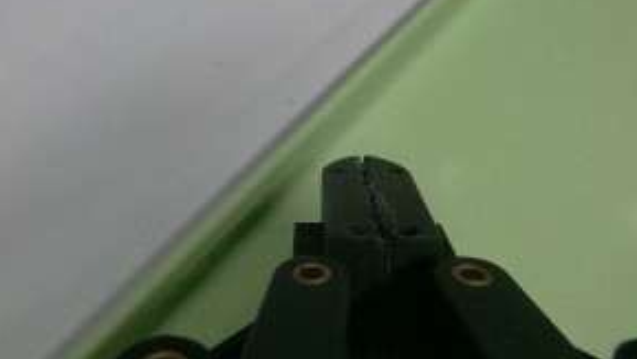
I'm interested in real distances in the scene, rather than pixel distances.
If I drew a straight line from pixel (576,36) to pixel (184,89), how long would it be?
0.139 m
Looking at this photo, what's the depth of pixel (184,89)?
0.135 m
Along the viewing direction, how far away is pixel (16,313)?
0.104 m
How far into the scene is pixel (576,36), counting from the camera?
0.171 m
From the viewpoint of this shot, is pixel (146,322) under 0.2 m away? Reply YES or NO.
YES
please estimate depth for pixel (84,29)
0.137 m
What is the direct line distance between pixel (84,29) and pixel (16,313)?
0.079 m
